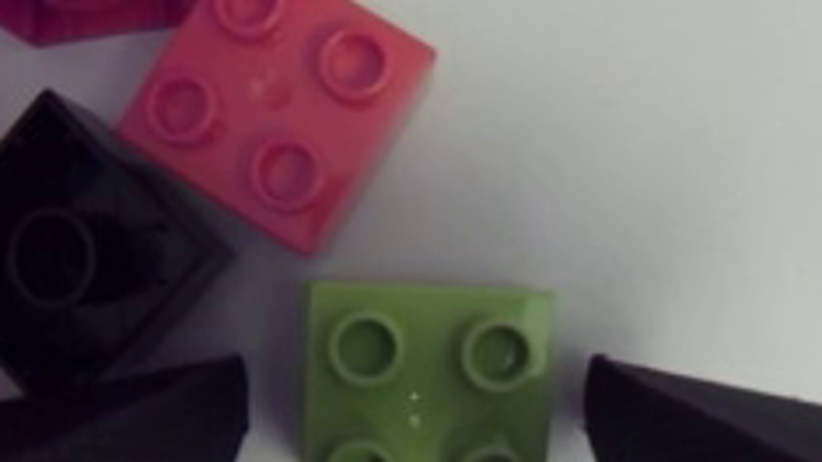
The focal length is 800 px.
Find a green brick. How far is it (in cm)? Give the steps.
Position in the image: (431, 397)
Endpoints: (302, 404), (550, 404)
Span in pixels = 550 - 302 = 248 px
True span ≈ 3.1 cm
Distance = focal length × true span / span in pixels = 800 × 3.1 / 248 = 10.0 cm
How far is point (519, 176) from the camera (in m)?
0.120
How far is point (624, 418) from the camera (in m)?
0.097
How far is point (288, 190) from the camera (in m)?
0.098
